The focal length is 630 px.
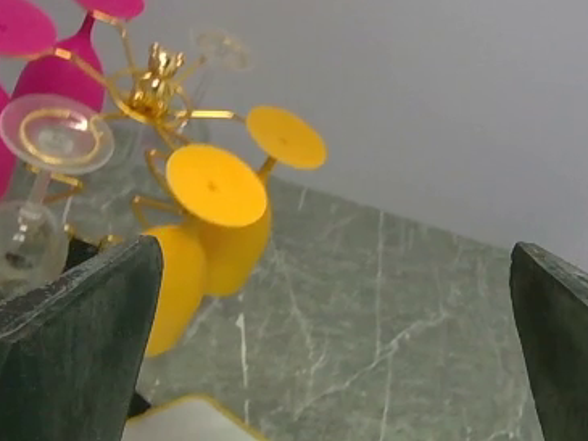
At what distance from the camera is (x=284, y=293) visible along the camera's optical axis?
845 mm

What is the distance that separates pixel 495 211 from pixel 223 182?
0.77 metres

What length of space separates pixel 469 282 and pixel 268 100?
46.9cm

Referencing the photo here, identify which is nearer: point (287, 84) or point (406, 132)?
point (287, 84)

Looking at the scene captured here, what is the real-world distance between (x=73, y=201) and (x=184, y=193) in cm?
40.5

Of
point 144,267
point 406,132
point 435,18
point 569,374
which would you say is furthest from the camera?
point 406,132

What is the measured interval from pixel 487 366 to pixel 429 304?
124mm

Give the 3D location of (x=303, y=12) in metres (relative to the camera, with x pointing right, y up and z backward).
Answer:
(0.013, 0.265, -0.785)

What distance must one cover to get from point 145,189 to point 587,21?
638 millimetres

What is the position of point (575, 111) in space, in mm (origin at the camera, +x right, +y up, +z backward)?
(436, 167, -935)

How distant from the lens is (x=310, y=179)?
101.0cm

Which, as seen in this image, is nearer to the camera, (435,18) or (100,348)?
(100,348)

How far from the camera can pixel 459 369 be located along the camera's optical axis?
911 millimetres

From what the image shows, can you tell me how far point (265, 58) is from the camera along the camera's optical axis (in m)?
0.83

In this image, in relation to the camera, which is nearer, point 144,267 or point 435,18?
point 144,267

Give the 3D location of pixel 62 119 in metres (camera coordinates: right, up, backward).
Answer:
(-0.151, 0.066, -0.418)

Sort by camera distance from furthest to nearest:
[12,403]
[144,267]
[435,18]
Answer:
[435,18], [144,267], [12,403]

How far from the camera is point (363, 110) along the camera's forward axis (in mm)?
912

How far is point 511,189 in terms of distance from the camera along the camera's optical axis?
105.9cm

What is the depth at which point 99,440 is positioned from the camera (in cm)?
12.1

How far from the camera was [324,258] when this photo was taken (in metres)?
0.93

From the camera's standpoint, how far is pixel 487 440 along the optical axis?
844mm

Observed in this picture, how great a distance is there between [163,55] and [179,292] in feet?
0.58
